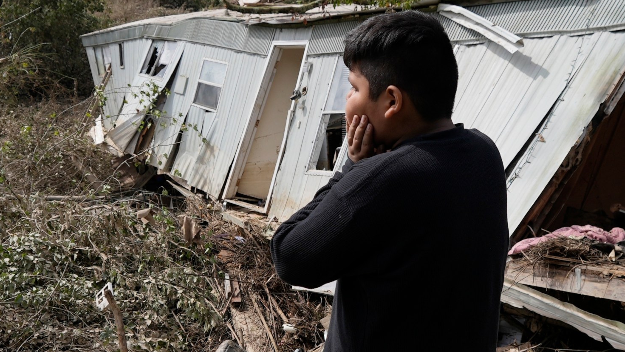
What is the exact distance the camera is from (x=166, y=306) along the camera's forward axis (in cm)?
761

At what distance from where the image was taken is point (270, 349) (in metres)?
7.36

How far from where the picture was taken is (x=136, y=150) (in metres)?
14.3

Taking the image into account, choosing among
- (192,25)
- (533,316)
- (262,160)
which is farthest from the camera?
(192,25)

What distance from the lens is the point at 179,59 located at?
14307 millimetres

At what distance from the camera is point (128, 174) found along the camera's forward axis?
552 inches

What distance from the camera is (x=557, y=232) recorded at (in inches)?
238

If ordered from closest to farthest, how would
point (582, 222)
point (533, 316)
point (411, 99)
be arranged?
point (411, 99) → point (533, 316) → point (582, 222)

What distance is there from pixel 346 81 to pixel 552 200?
11.9 ft

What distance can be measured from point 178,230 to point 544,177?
452cm

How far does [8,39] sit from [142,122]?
253cm

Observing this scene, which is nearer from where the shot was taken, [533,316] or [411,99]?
[411,99]

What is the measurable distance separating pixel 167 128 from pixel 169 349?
7442 mm

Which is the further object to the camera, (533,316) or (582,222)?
(582,222)

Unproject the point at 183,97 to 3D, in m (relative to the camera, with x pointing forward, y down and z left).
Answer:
(13.91, -1.41, 2.29)

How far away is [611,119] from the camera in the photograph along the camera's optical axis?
7.99 m

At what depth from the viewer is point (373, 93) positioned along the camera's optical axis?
189 centimetres

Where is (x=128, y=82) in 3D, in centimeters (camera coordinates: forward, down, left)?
(1673, -199, 389)

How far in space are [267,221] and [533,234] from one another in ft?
14.3

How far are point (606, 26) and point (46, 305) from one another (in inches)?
225

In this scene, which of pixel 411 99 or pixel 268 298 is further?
pixel 268 298

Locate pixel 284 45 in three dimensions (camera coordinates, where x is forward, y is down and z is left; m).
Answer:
(11.12, -1.91, 0.40)

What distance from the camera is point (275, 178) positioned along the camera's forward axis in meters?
10.4
